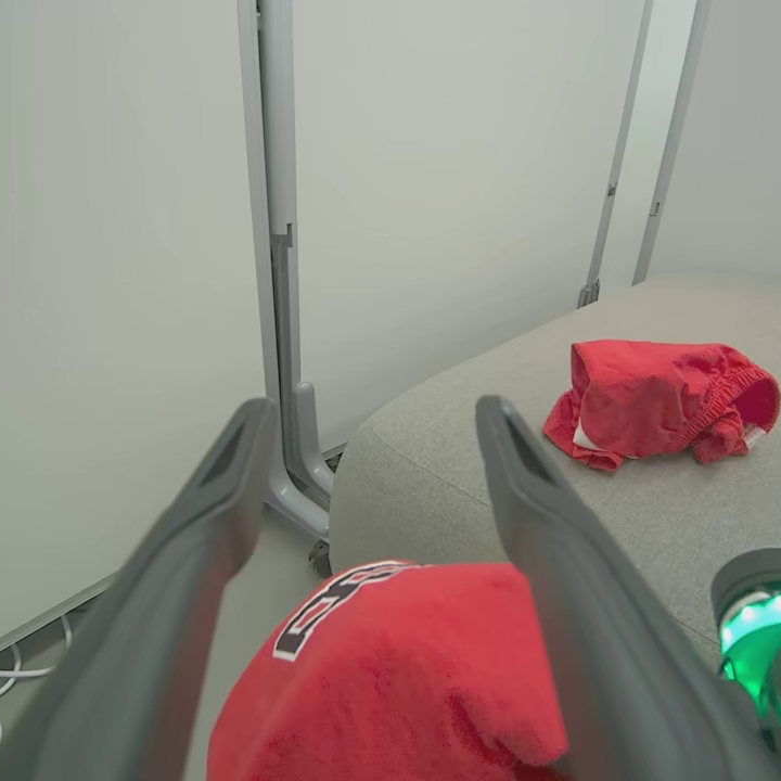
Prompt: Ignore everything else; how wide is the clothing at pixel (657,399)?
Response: Best guess: 9.8 cm.

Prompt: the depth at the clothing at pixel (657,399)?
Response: Approximately 44.8 cm.

